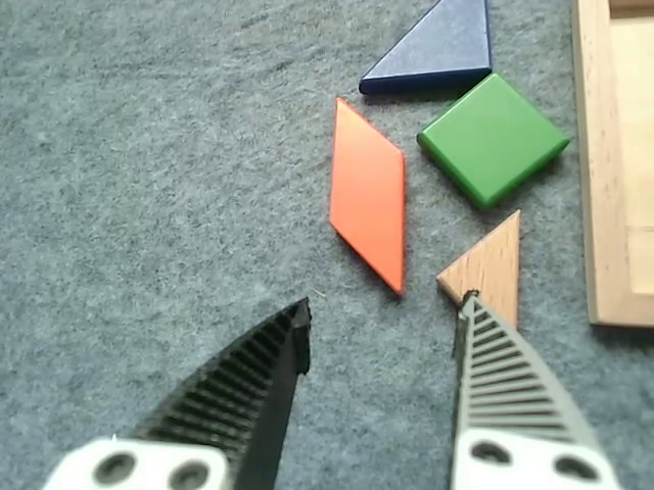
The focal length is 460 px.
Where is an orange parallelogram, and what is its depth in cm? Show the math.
Location: (368, 195)
Edge pixels: (330, 197), (405, 197)
Apparent span = 405 − 330 = 75 px
Actual span ≈ 2.6 cm
Distance = focal length × actual span ÷ apparent span = 460 × 2.6 ÷ 75 = 15.9 cm
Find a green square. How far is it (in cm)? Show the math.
Location: (493, 138)
Edge pixels: (449, 176), (532, 106)
Apparent span = √((532 − 449)² + (176 − 106)²) = 109 px
Actual span ≈ 3.5 cm
Distance = focal length × actual span ÷ apparent span = 460 × 3.5 ÷ 109 = 14.8 cm
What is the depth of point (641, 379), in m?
0.14
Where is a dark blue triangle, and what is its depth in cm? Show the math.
Location: (439, 46)
Edge pixels: (420, 19), (427, 89)
Apparent span = √((427 − 420)² + (89 − 19)²) = 70 px
Actual span ≈ 2.6 cm
Distance = focal length × actual span ÷ apparent span = 460 × 2.6 ÷ 70 = 17.1 cm
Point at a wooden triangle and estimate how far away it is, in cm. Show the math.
Location: (491, 270)
Edge pixels: (447, 266), (518, 268)
Apparent span = √((518 − 447)² + (268 − 266)²) = 71 px
Actual span ≈ 2.2 cm
Distance = focal length × actual span ÷ apparent span = 460 × 2.2 ÷ 71 = 14.3 cm
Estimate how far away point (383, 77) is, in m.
0.17
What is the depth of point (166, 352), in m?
0.17
